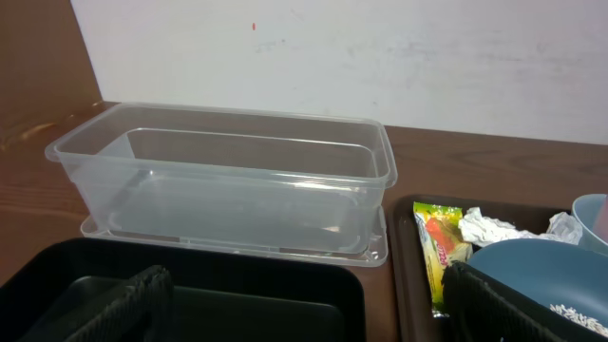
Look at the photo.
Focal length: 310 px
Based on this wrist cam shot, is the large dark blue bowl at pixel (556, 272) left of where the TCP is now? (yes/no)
No
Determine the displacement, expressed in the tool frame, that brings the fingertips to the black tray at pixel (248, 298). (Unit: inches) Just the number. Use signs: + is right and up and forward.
-2.0, -5.7, 4.8
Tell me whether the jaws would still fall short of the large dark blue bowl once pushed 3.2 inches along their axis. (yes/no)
Yes
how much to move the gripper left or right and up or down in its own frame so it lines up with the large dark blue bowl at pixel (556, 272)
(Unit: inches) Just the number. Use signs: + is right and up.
8.8, -5.1
